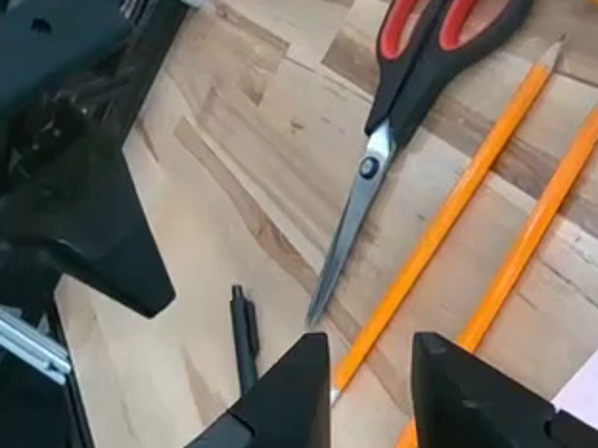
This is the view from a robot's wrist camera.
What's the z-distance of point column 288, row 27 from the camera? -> 400 mm
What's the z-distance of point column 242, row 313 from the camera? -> 341 mm
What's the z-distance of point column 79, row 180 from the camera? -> 248 mm
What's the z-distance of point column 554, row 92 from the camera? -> 233 mm
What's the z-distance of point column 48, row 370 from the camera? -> 532 mm
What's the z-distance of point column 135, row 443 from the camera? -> 406 mm
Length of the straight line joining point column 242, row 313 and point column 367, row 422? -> 107 mm
